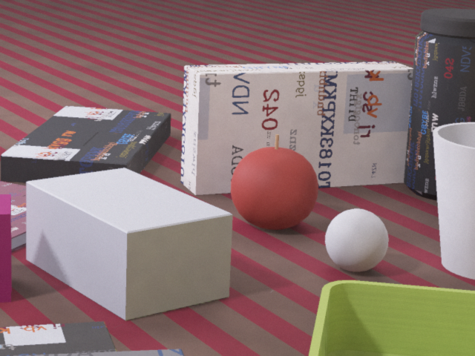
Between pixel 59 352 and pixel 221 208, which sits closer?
pixel 59 352

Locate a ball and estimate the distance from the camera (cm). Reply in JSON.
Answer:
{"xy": [356, 240], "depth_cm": 73.1}

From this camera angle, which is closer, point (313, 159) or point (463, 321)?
point (463, 321)

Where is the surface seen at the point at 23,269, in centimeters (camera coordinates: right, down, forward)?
(-13.2, 5.6, 73.0)

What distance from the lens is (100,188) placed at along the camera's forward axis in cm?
72.4

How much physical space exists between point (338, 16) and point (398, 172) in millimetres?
1081

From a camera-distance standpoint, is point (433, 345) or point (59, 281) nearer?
point (433, 345)

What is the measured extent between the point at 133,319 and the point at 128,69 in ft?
2.623

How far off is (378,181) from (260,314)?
310 millimetres

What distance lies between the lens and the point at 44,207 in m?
0.717

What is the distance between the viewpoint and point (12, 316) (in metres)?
0.656

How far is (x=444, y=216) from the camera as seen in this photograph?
0.754 metres

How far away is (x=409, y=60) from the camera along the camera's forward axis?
1.586m

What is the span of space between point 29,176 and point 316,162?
22.4cm

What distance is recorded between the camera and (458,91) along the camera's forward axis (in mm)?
890

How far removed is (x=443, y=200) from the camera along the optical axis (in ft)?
2.463

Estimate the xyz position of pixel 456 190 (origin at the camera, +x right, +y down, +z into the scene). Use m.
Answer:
(0.136, 0.008, 0.736)

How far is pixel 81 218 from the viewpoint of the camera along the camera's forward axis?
68.2 cm
